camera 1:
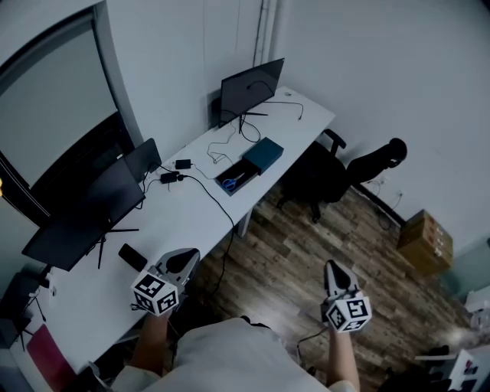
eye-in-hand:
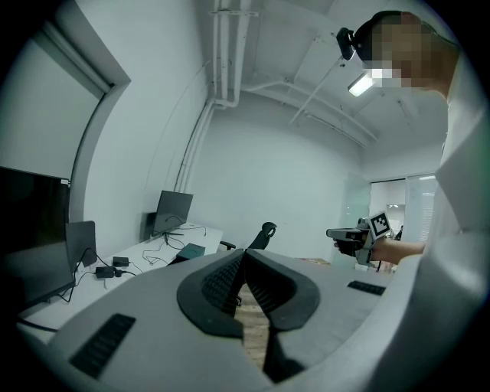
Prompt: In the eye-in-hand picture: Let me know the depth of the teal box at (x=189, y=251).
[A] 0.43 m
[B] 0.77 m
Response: [B]

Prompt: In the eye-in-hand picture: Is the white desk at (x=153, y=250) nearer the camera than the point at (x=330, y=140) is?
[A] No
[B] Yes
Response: [B]

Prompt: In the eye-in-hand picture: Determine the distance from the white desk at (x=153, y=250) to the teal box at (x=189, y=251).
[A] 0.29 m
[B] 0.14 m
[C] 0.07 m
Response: [A]

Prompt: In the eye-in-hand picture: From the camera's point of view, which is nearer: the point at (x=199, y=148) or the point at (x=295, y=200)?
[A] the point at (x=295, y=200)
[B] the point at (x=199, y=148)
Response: [B]

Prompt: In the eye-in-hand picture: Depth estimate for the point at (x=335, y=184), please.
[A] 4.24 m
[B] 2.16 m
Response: [B]

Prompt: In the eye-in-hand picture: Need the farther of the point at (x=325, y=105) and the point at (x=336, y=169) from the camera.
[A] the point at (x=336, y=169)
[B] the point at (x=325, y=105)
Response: [A]

